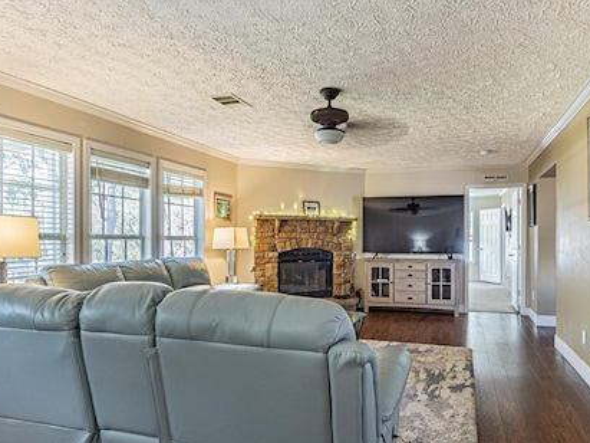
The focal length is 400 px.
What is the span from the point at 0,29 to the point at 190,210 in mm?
3100

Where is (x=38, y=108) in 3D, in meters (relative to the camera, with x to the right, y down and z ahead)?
(-2.11, -0.93, 3.70)

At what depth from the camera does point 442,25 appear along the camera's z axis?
87.6 inches

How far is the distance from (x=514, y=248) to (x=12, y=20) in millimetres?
7108

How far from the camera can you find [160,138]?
16.4ft

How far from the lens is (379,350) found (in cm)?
191

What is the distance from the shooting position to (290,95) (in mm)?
3512

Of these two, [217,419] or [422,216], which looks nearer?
[217,419]

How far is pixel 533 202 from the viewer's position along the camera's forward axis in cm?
555

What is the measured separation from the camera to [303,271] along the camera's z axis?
6.64 meters

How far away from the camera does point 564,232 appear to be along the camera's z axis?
3734mm

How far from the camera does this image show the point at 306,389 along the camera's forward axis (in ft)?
4.23

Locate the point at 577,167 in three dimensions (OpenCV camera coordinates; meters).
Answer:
(2.52, -0.48, 3.29)

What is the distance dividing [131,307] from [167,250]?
3.72 metres

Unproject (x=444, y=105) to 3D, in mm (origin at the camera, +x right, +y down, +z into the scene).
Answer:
(1369, -1049, 3539)

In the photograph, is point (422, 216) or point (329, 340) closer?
point (329, 340)

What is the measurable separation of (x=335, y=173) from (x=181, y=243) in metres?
2.85

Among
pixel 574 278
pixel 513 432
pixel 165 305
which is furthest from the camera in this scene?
pixel 574 278

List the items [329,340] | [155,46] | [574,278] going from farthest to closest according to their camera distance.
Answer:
[574,278] → [155,46] → [329,340]

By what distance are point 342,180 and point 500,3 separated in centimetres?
495

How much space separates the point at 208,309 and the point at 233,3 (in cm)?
161

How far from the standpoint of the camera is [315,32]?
2415mm

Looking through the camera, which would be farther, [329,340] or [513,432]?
[513,432]
